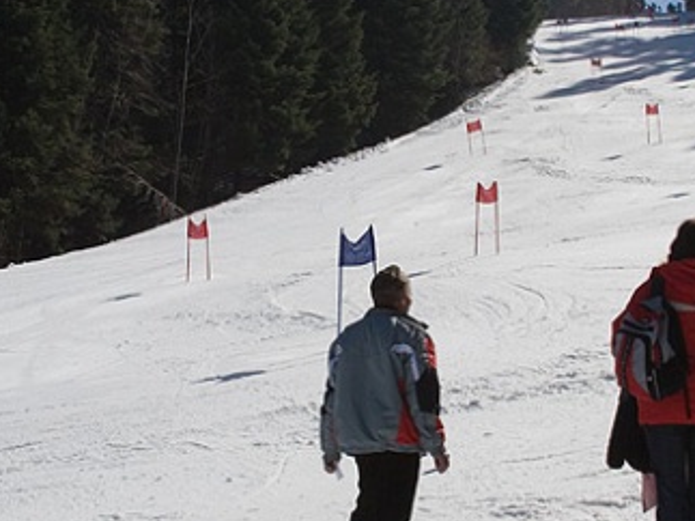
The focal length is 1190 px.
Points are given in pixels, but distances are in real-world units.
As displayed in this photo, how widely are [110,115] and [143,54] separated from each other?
1925mm

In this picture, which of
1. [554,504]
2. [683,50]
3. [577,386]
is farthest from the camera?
[683,50]

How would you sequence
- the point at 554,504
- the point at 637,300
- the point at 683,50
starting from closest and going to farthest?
the point at 637,300 < the point at 554,504 < the point at 683,50

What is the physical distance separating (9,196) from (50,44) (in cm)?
356

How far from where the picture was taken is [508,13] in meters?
61.9

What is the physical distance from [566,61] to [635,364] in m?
63.4

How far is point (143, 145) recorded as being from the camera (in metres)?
33.4

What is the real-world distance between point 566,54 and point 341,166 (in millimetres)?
39164

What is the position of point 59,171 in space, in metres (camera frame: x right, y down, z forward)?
(-6.61, -2.05, 27.80)

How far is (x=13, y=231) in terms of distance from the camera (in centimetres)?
2736

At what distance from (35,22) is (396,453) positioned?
76.0 ft

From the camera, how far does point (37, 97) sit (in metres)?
26.9

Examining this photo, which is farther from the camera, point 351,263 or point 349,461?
point 351,263

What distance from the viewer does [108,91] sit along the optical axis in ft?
107

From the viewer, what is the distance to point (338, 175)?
32761 millimetres

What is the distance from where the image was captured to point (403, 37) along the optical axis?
4586cm

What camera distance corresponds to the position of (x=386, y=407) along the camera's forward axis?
17.9ft

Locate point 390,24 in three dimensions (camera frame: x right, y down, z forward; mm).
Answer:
(1670, -9082, 45887)

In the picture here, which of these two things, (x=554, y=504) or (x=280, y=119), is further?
(x=280, y=119)

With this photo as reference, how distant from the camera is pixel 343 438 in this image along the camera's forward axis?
555cm

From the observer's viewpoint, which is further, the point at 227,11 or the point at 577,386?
the point at 227,11

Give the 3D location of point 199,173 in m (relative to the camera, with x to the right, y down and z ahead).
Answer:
(-4.60, -2.71, 37.39)

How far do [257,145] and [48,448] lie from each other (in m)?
26.2
